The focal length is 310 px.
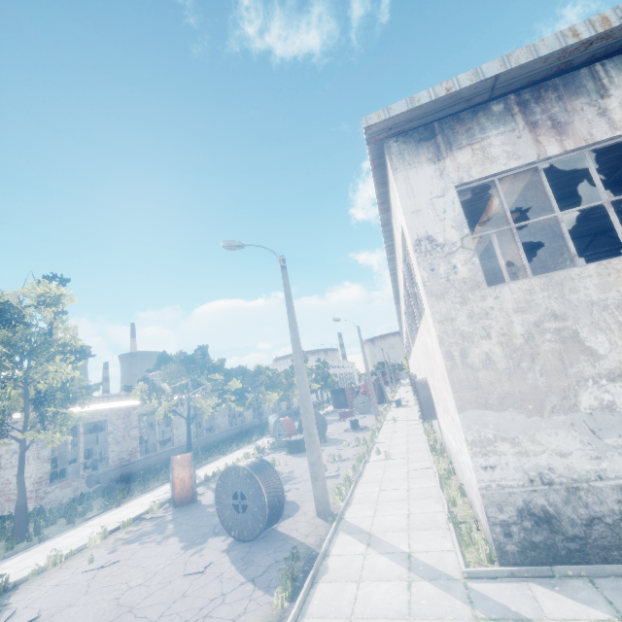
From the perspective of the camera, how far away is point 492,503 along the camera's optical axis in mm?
6188

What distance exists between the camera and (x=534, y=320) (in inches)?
258

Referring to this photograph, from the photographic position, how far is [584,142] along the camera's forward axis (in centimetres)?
688

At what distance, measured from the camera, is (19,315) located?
14039 millimetres

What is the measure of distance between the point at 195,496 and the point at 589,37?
1883 centimetres

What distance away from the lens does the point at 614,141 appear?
22.5ft

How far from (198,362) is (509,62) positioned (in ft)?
69.4

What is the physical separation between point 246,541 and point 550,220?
64.1 ft

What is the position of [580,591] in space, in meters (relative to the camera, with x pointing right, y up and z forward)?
(4.42, -4.59, 5.09)

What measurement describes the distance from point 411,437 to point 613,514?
13688mm

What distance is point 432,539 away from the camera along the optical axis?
738 centimetres

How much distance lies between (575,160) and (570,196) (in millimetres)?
3181

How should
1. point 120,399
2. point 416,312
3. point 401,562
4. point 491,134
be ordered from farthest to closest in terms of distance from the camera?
point 120,399, point 416,312, point 491,134, point 401,562

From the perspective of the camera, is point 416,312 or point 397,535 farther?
point 416,312

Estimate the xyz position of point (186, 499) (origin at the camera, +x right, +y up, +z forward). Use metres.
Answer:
(-5.17, -7.79, 12.88)

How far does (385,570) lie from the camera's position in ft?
21.5

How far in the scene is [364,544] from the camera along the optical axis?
7.70 metres

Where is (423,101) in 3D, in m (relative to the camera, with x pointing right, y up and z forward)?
(2.66, 4.97, 7.38)

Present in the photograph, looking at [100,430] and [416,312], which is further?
[100,430]

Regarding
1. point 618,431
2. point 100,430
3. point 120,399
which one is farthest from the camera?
point 120,399

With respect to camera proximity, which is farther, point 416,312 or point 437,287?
point 416,312

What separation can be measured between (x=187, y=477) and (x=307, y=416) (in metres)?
6.55

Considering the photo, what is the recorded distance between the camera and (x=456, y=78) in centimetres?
724
